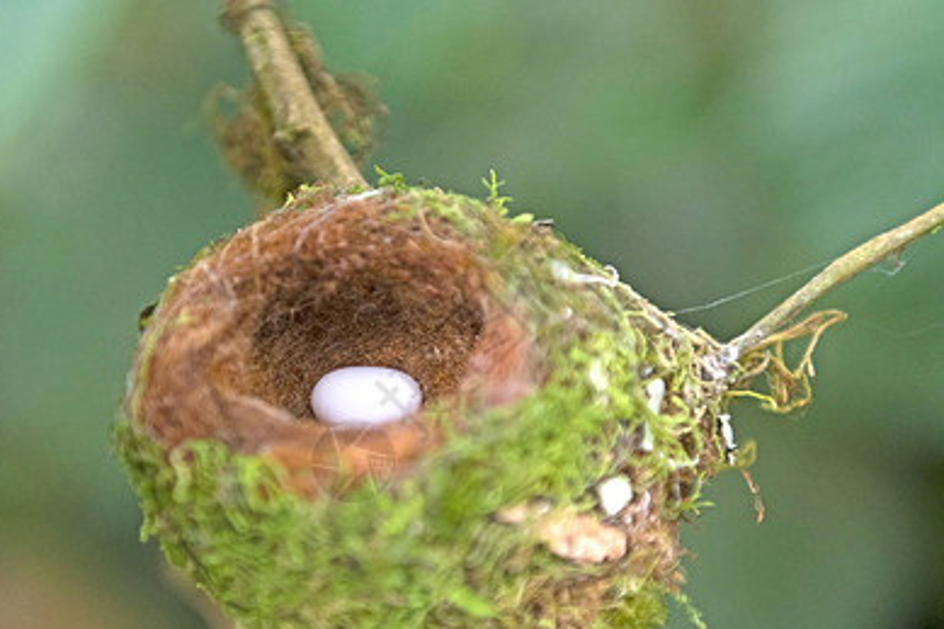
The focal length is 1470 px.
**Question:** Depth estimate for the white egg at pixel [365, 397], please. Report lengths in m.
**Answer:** Approximately 0.17 m.

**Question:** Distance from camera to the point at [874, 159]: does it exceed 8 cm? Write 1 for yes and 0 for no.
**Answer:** 1

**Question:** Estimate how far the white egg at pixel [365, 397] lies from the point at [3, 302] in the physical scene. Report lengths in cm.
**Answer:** Approximately 7 cm.

